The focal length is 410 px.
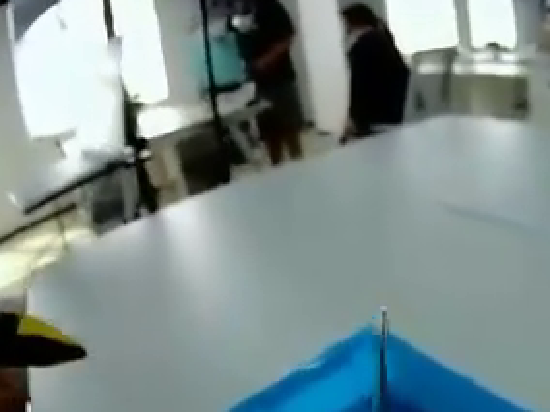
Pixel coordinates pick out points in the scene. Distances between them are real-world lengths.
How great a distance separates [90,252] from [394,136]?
752 millimetres

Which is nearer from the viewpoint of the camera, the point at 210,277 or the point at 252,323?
the point at 252,323

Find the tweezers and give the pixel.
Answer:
(382, 380)

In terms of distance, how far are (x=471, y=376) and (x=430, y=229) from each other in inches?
10.26

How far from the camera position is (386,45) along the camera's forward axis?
1.791m

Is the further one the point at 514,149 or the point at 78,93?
the point at 78,93

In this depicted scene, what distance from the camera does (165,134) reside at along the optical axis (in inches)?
82.05

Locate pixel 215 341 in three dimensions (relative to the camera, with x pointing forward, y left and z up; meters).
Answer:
(0.383, 0.061, -0.129)

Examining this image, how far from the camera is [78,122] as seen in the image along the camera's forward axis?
3.420ft

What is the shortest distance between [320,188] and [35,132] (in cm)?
378.0

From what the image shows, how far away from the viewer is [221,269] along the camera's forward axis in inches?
20.46

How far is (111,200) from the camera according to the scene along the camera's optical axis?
7.427 ft

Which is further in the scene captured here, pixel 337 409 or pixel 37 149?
pixel 37 149

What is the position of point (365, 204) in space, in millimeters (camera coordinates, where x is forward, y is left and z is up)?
(624, -138, 3)

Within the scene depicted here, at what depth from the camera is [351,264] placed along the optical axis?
1.516ft

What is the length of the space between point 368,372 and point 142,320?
28.1cm

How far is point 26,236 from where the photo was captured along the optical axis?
347.8cm

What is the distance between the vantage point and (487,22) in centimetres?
501.3
